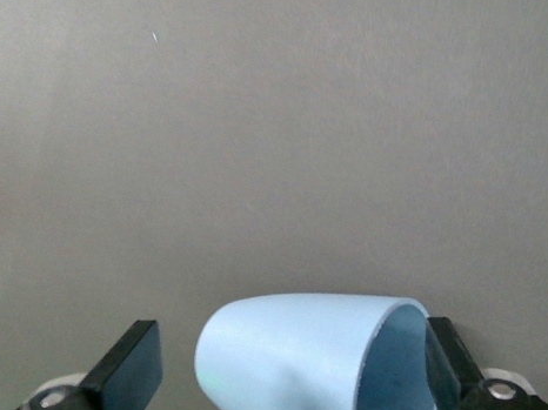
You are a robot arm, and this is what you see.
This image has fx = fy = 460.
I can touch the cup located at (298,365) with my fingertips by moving 0.0 centimetres to the right, 1.4 centimetres down and 1.3 centimetres forward.
